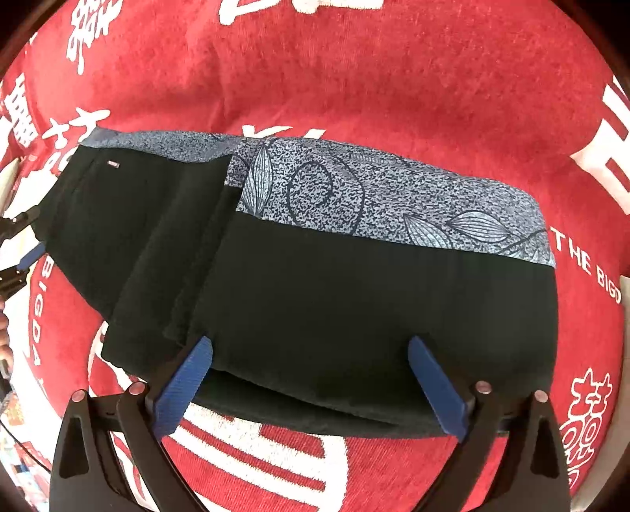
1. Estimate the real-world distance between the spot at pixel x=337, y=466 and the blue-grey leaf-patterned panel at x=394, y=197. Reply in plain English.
The distance of the spot at pixel x=337, y=466 from the blue-grey leaf-patterned panel at x=394, y=197 is about 15.5cm.
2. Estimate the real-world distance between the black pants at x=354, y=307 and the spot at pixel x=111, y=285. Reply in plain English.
The distance of the black pants at x=354, y=307 from the spot at pixel x=111, y=285 is about 19.4cm.
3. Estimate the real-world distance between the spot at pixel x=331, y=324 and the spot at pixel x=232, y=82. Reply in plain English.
The distance of the spot at pixel x=331, y=324 from the spot at pixel x=232, y=82 is about 23.7cm.
